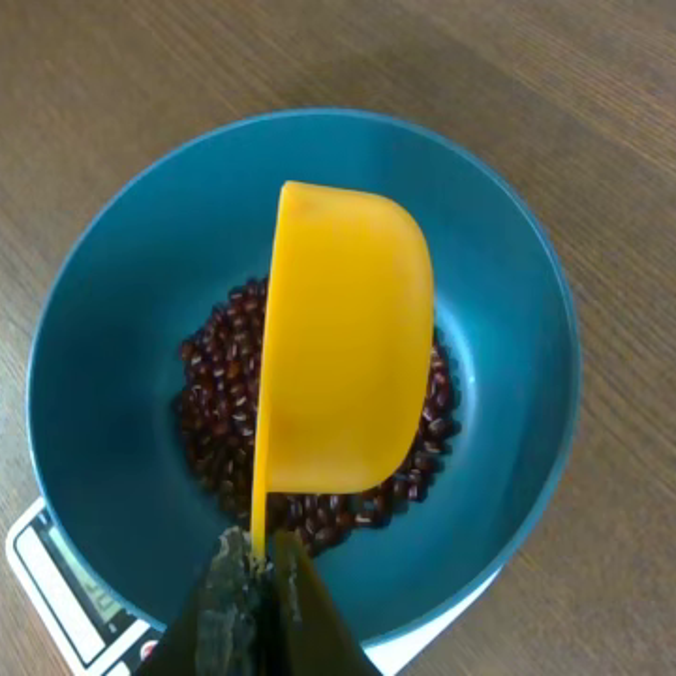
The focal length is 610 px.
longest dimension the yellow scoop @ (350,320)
Lengthwise, the yellow scoop @ (350,320) comes in at around 55mm.
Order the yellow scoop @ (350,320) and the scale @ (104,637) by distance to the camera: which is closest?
Checking the yellow scoop @ (350,320) against the scale @ (104,637), the one with less depth is the yellow scoop.
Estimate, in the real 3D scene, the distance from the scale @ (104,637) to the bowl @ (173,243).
Measured in 3D, the distance from the scale @ (104,637) to the bowl @ (173,243) is 167mm.
